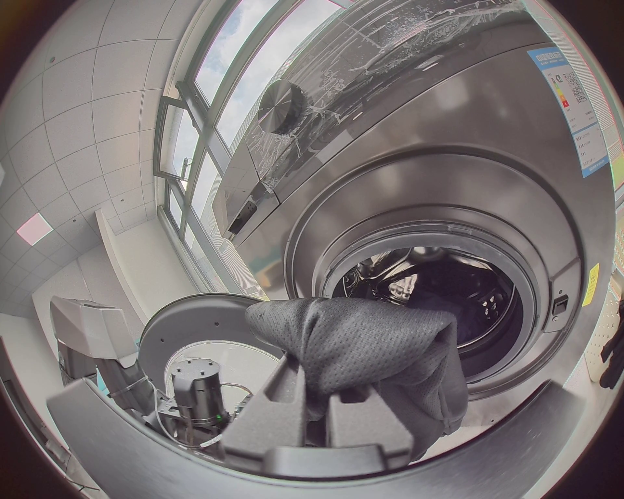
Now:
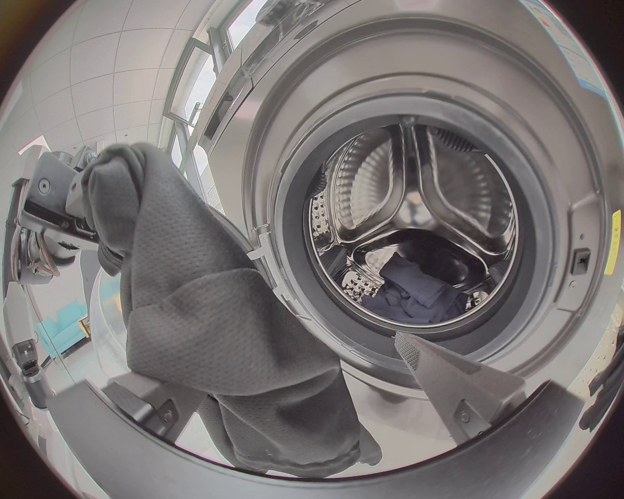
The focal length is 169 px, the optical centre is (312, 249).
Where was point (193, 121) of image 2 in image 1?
[185, 176]
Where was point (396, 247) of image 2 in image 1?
[415, 276]
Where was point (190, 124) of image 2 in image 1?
[183, 179]
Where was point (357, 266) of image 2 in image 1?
[385, 297]
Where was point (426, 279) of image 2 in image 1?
[447, 305]
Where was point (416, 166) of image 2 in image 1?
hidden
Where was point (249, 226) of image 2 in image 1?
hidden
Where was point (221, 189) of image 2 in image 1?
[259, 275]
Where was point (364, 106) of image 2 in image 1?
[396, 238]
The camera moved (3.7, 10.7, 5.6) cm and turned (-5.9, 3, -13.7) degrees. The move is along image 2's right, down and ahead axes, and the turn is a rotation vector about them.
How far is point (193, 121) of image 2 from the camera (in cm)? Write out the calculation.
In image 1: (185, 176)
Lens distortion: too large to triangulate
Depth ≈ 162.1 cm
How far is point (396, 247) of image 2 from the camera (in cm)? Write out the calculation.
In image 1: (415, 276)
Lens distortion: too large to triangulate
Depth ≈ 43.3 cm
